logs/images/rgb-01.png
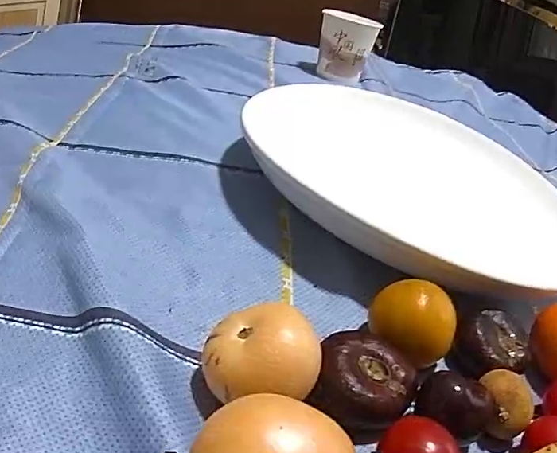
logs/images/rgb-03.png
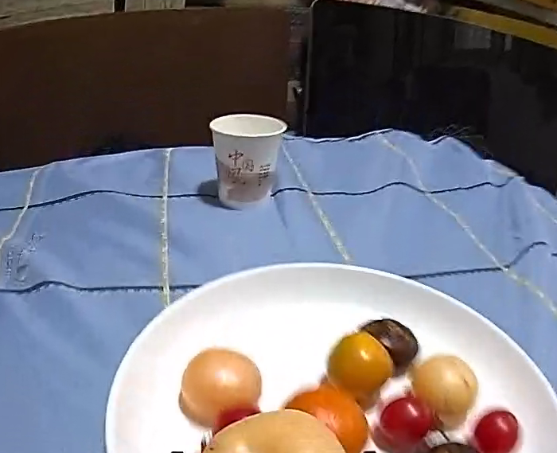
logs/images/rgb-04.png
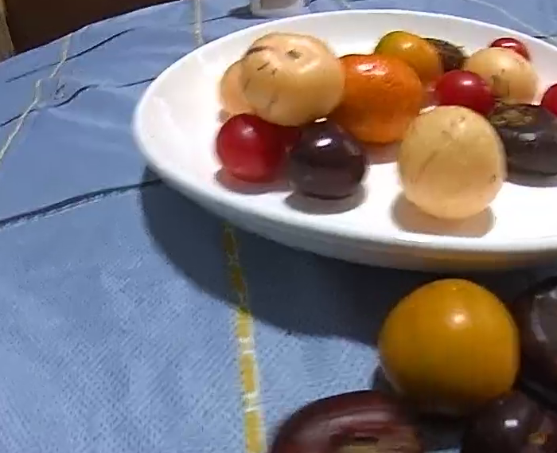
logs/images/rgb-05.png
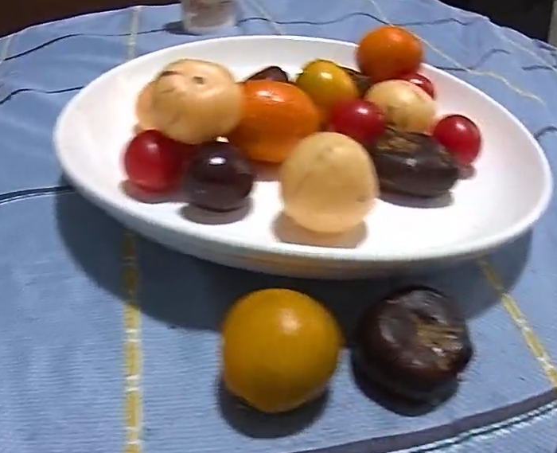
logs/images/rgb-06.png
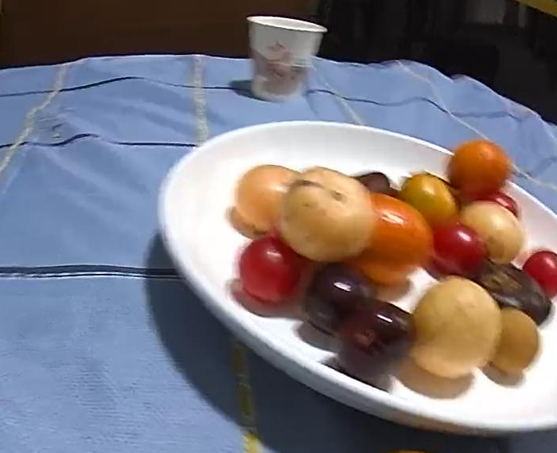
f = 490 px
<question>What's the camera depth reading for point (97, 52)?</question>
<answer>The distance from the camera to point (97, 52) is 117.7 cm.</answer>
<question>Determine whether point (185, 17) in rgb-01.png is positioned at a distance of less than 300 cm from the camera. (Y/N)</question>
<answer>Y</answer>
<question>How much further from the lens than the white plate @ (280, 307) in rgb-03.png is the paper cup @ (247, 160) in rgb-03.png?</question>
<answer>Measured from the camera, the paper cup @ (247, 160) in rgb-03.png sits behind the white plate @ (280, 307) in rgb-03.png by 14.3 cm.</answer>
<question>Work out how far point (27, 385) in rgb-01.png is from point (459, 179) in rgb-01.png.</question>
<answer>Straight-line distance, point (27, 385) in rgb-01.png to point (459, 179) in rgb-01.png: 34.1 cm.</answer>
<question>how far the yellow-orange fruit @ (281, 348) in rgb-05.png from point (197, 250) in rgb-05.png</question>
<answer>The straight-line distance between the yellow-orange fruit @ (281, 348) in rgb-05.png and point (197, 250) in rgb-05.png is 5.1 cm.</answer>
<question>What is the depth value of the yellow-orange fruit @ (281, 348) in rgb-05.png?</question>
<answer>The camera's distance to the yellow-orange fruit @ (281, 348) in rgb-05.png comes out to 13.4 cm.</answer>
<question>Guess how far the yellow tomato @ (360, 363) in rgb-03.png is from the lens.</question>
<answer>The yellow tomato @ (360, 363) in rgb-03.png appears at a camera distance of 25.9 cm.</answer>
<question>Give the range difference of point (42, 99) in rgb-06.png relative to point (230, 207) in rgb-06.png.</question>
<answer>From the camera, point (42, 99) in rgb-06.png is more distant than point (230, 207) in rgb-06.png by 17.9 cm.</answer>
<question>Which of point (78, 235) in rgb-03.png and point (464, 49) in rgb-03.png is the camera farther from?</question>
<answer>For point (78, 235) in rgb-03.png versus point (464, 49) in rgb-03.png, the deeper object is point (464, 49) in rgb-03.png.</answer>
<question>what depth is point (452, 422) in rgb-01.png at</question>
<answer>By my estimate, point (452, 422) in rgb-01.png is 15.7 cm from the camera.</answer>
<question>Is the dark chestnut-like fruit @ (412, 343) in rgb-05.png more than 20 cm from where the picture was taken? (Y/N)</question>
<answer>N</answer>
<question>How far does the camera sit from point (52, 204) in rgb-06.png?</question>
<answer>The distance from the camera to point (52, 204) in rgb-06.png is 28.4 cm.</answer>
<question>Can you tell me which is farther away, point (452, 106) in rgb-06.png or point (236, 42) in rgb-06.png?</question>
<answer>Of point (452, 106) in rgb-06.png and point (236, 42) in rgb-06.png, the more remote from the camera is point (236, 42) in rgb-06.png.</answer>
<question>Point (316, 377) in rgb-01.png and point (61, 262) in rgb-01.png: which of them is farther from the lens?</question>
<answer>Seen from the camera, of point (316, 377) in rgb-01.png and point (61, 262) in rgb-01.png the further one is point (61, 262) in rgb-01.png.</answer>
